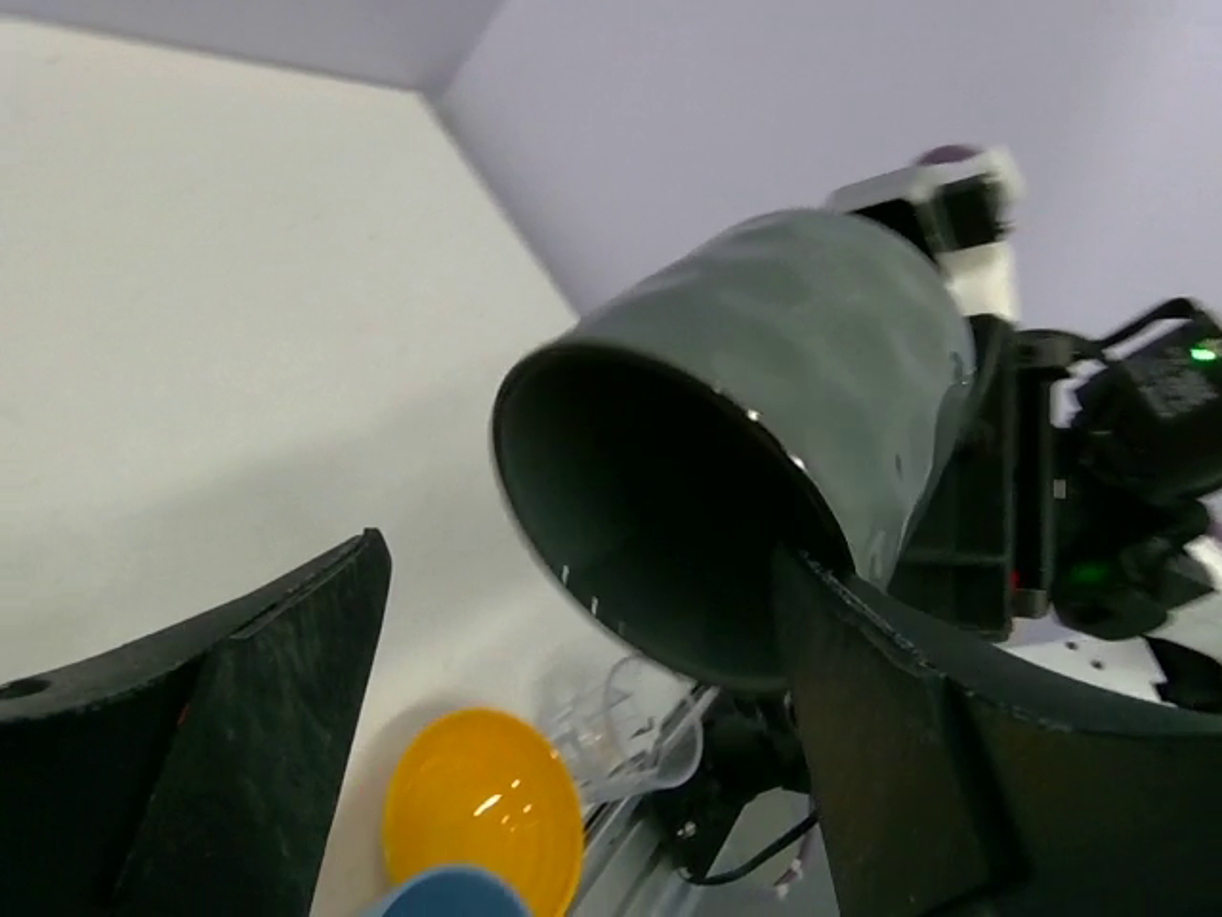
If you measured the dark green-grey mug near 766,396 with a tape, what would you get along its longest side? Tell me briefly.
The maximum extent of the dark green-grey mug near 766,396 is roughly 11.2 centimeters.
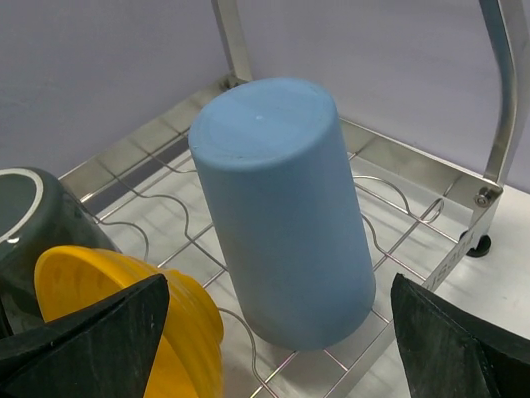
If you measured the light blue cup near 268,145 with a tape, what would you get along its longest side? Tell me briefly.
The maximum extent of the light blue cup near 268,145 is roughly 14.3 centimeters.
